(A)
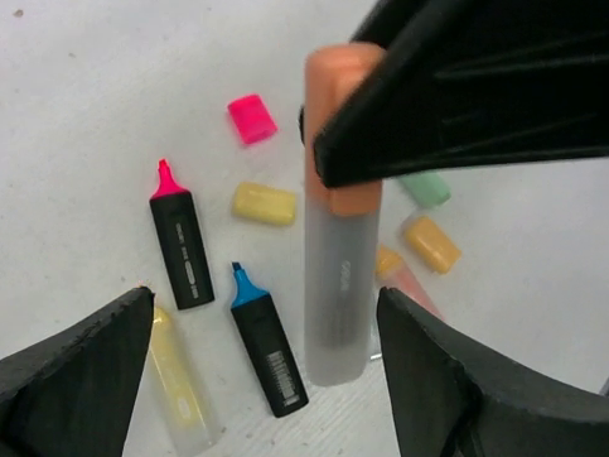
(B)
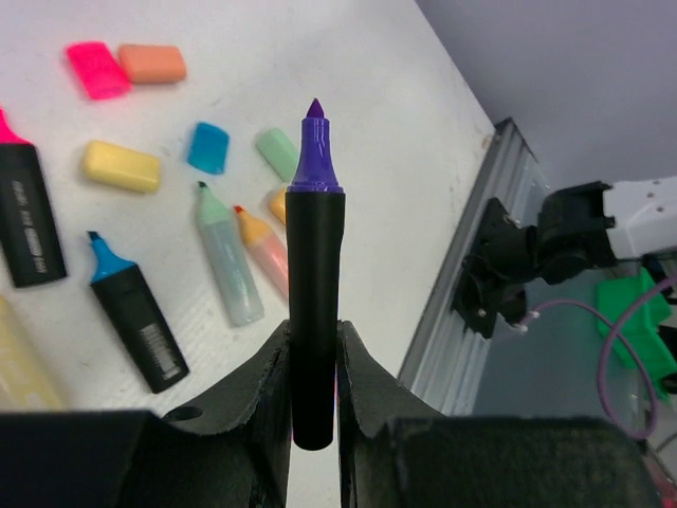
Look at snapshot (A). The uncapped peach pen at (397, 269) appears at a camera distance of 0.346 m.
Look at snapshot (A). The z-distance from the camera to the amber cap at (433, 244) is 0.353 m.
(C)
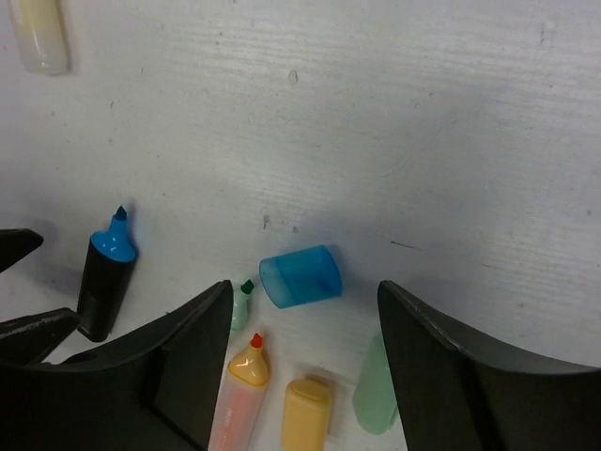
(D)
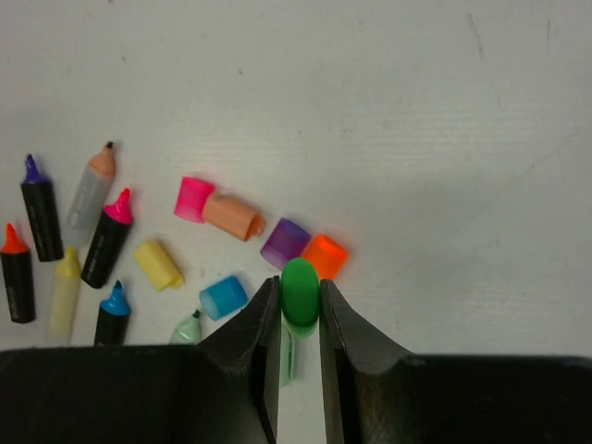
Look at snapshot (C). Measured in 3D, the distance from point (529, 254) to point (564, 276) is 0.015 m.
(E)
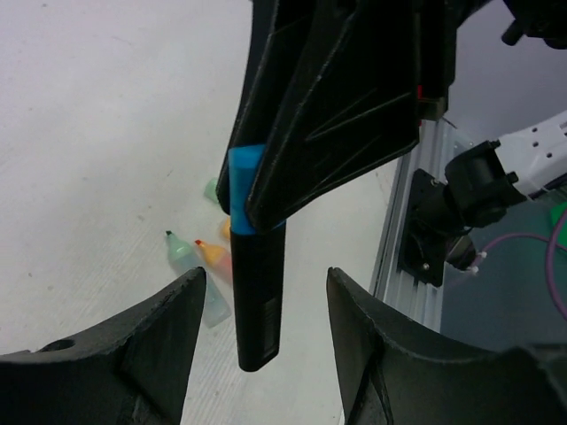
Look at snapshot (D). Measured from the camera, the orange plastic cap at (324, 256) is 0.247 m away.
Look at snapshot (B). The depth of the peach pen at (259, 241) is 0.300 m.
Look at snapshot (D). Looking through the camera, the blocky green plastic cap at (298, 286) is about 0.133 m away.
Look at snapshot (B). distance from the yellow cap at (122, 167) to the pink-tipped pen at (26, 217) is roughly 0.056 m
